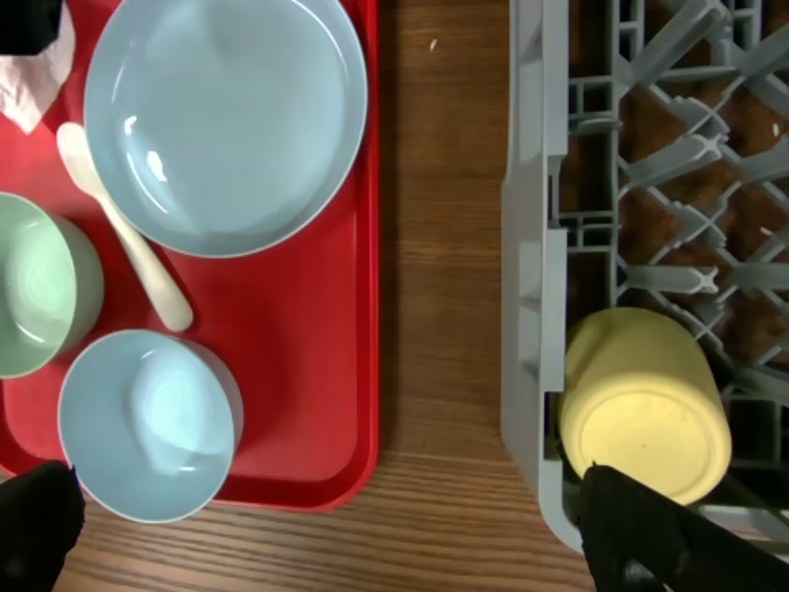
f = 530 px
Which way, rightward or leftward in the camera's view, must the yellow cup be slid to knock into the white tissue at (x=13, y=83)?
A) rightward
B) leftward
Answer: B
If you trim the photo inward from its right edge, which gets cut off first, the white tissue or the yellow cup?
A) the yellow cup
B) the white tissue
Answer: A
Moving straight at a fixed speed, which of the white tissue or the yellow cup would take the camera fewer seconds to touch?
A) the yellow cup
B) the white tissue
Answer: A
